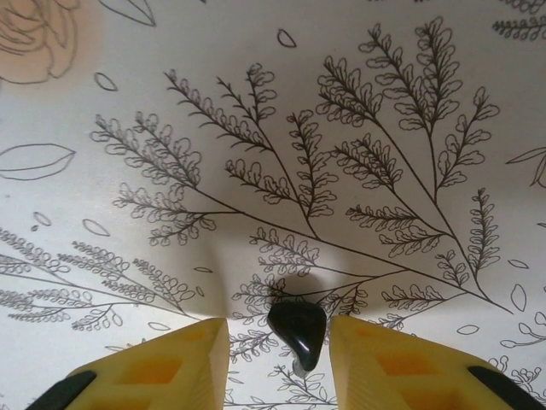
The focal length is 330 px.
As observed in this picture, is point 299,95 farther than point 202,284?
No

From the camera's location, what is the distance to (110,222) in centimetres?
8.4

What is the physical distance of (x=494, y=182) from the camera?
78 mm

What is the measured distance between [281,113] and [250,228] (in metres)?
0.030

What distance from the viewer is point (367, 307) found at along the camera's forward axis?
0.097m

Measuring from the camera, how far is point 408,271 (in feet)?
0.298

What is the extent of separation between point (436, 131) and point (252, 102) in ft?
0.133

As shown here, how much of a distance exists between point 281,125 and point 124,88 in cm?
3.3

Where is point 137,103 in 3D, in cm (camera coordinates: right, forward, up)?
(-2.9, 7.0, 2.1)

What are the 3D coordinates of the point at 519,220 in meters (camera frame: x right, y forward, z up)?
(0.062, 0.083, -0.004)

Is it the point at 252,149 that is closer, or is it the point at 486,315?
the point at 252,149

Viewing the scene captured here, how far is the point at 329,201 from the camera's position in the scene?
8.1cm

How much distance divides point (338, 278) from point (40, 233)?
0.080 meters

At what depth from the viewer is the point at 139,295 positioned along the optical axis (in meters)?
0.096

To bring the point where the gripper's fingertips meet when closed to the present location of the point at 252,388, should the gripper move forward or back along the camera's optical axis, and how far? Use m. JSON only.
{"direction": "forward", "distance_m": 0.023}

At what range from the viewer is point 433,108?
7.0 cm

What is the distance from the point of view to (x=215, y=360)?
0.246 ft

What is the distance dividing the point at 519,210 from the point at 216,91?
78mm

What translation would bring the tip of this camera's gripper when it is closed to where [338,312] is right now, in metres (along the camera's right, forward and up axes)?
(0.017, 0.005, 0.004)

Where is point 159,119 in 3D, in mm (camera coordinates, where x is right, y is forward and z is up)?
(-25, 71, 18)

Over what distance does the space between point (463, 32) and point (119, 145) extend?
75 millimetres

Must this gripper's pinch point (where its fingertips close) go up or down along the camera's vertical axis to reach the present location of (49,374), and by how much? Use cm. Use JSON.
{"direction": "down", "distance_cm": 2.3}

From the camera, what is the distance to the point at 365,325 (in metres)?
0.083

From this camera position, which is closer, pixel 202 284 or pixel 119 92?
pixel 119 92

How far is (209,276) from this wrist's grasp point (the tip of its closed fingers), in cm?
2.5
